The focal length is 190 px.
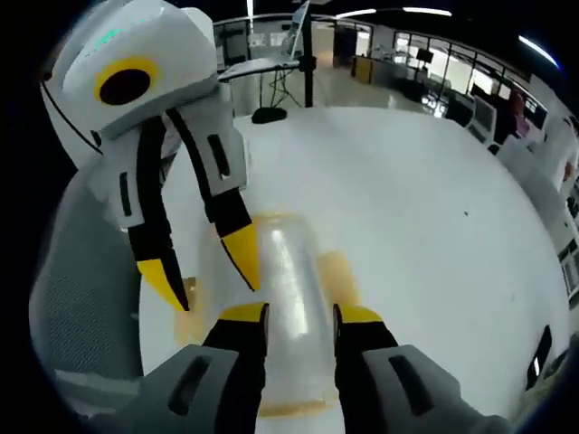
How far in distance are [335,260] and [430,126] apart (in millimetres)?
670

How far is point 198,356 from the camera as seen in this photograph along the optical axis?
0.159 ft

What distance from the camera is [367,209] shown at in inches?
11.10

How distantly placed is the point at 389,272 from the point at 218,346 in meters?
0.22

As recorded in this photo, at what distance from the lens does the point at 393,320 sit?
0.18m

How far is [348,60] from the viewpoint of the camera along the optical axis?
3848 mm

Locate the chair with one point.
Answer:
(81, 298)

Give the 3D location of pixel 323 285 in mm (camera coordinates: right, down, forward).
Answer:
(31, 76, 214)

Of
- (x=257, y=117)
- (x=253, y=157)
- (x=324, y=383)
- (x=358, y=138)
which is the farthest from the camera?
(x=257, y=117)

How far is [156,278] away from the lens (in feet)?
0.32

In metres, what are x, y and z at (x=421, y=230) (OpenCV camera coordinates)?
(0.194, 0.015, 0.255)

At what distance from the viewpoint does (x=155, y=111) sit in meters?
0.07

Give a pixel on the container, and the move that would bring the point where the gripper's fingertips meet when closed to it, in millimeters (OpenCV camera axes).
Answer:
(291, 280), offset (-17, 16, 91)

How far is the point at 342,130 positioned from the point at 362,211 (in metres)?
0.27

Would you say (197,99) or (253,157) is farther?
(253,157)

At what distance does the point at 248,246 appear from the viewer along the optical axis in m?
0.11

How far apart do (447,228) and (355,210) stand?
174mm

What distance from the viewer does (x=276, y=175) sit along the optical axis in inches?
13.05

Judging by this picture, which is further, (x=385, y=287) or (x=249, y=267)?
(x=385, y=287)
